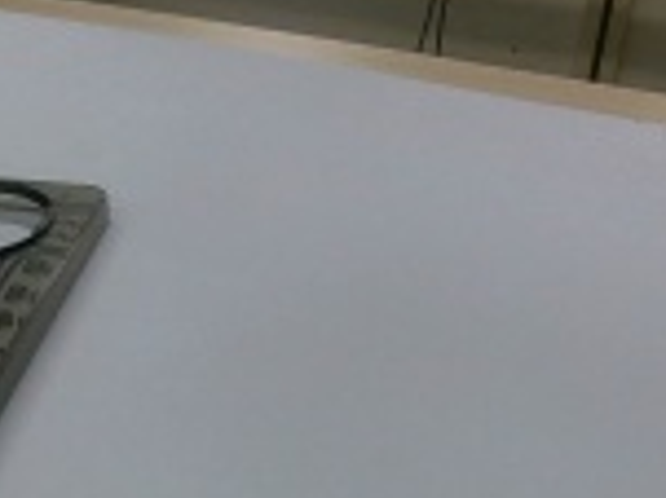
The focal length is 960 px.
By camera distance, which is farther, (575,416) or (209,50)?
(209,50)

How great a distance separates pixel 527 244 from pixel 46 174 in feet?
0.59

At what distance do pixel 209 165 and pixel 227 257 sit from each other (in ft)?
0.25

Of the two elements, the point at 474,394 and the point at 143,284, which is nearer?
the point at 474,394

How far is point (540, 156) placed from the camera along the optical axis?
1.318 feet

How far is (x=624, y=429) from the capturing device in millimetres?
248

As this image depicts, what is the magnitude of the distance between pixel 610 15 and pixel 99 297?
1.41 metres

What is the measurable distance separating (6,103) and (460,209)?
0.21 metres

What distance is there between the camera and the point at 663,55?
156.8 cm

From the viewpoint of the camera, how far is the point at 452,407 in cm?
25.2

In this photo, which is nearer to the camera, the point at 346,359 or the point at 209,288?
the point at 346,359

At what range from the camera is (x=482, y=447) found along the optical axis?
0.783ft

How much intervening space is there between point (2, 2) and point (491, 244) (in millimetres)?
448

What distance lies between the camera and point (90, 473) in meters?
0.22

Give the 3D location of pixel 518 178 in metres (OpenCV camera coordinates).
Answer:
(0.069, -0.026, 0.381)

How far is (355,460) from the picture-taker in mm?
231

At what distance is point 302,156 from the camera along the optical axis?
1.273 feet

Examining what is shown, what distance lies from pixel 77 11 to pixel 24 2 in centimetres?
4.5

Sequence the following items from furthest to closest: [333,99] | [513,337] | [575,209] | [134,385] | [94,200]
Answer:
1. [333,99]
2. [575,209]
3. [94,200]
4. [513,337]
5. [134,385]

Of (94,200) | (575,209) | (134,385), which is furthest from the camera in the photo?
(575,209)

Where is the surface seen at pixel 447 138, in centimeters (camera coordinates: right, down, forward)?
(4.6, -4.5, 41.3)

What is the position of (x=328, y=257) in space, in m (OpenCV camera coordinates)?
(-0.002, 0.003, 0.317)

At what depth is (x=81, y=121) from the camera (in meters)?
0.41
